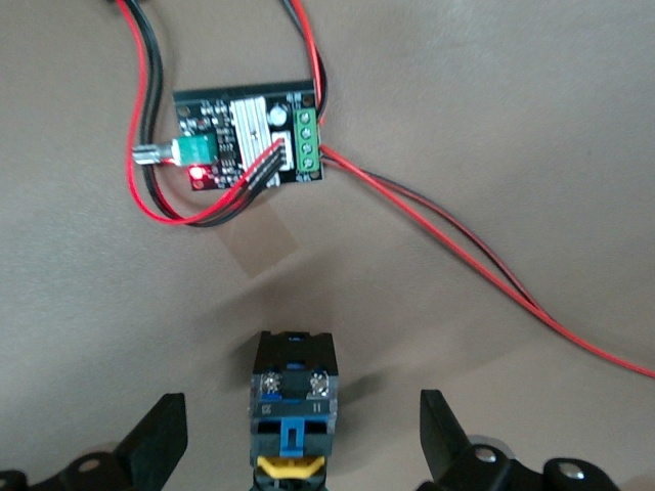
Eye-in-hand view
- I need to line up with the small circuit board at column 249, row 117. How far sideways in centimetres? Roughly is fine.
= left 2
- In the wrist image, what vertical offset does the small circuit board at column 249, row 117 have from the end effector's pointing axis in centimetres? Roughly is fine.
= up 11
